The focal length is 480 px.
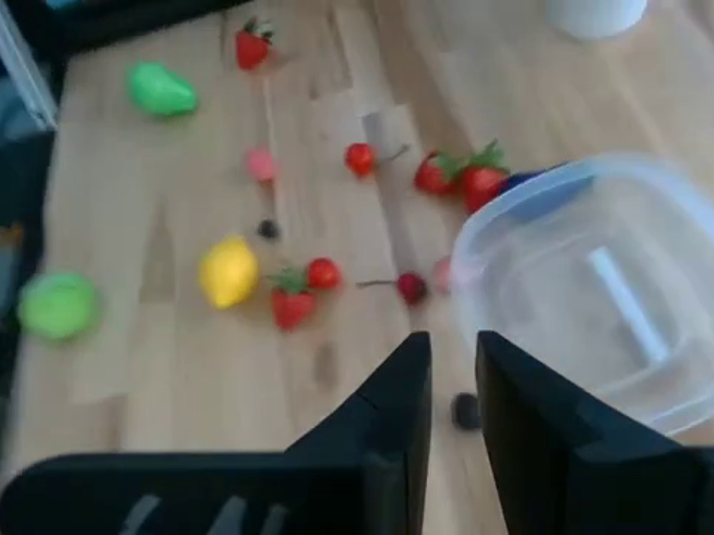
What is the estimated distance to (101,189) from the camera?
1.609 feet

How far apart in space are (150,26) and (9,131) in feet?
0.630

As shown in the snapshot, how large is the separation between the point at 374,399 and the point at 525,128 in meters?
0.379

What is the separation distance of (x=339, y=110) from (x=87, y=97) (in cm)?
30.0

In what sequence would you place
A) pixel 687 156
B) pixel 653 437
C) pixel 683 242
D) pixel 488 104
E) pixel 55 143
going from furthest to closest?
pixel 55 143 > pixel 488 104 > pixel 687 156 > pixel 683 242 > pixel 653 437

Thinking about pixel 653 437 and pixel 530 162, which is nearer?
pixel 653 437

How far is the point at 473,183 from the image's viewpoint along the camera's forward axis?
355 mm

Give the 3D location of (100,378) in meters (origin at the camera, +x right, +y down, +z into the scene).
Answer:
(-0.196, 0.086, 0.395)

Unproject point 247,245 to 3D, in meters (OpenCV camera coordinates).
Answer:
(-0.089, -0.018, 0.415)

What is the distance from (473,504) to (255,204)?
29.4cm

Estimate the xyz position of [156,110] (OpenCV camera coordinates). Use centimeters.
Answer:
(-19.2, -15.3, 49.4)

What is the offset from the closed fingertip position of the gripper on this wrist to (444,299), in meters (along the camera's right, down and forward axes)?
(0.041, 0.004, 0.240)

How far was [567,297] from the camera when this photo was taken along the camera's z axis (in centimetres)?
32.4

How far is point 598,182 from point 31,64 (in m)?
0.572

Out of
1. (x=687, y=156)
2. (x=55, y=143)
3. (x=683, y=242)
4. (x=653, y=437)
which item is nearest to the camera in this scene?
(x=653, y=437)

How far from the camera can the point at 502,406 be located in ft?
0.259

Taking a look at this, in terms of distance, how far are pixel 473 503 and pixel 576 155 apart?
27.1 centimetres

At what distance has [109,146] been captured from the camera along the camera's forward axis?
0.516 metres

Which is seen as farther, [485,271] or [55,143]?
[55,143]

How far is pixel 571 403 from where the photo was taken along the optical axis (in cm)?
6.7

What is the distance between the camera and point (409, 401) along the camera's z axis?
71 mm

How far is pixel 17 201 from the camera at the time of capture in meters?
0.514

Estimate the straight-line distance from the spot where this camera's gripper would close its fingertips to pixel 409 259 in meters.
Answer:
0.264

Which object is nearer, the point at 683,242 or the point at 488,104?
the point at 683,242

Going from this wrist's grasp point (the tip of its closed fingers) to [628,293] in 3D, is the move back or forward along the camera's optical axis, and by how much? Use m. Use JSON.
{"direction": "forward", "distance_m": 0.207}

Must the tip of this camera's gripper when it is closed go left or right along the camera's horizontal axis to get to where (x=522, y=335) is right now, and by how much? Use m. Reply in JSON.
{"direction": "right", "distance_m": 0.091}

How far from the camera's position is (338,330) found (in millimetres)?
359
